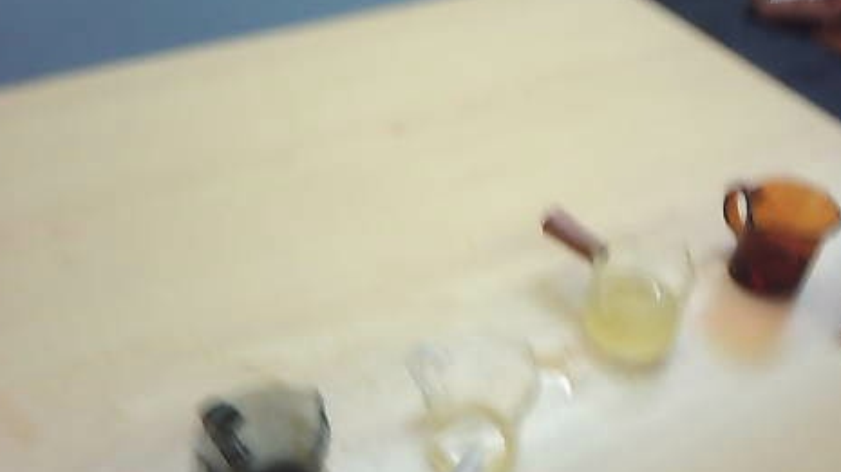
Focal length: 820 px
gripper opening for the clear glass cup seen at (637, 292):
0.061 m
